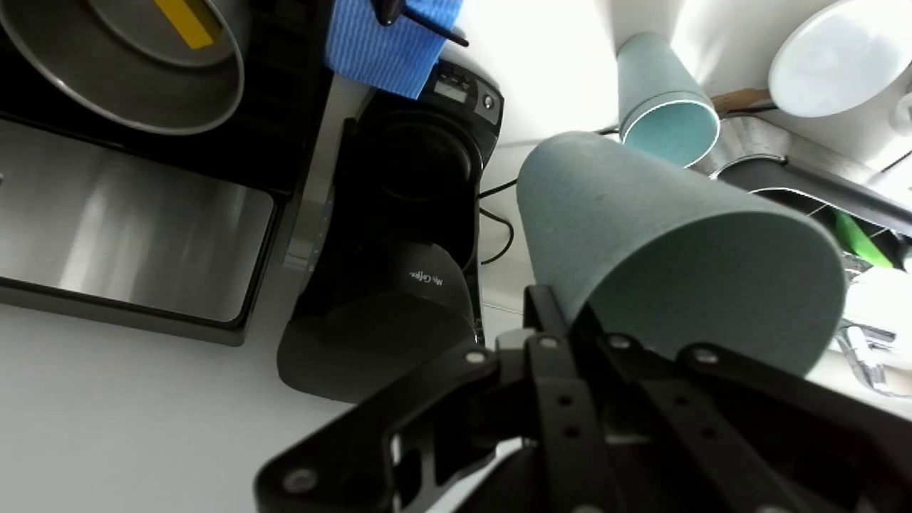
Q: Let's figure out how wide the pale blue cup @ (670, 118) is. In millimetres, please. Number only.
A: 82
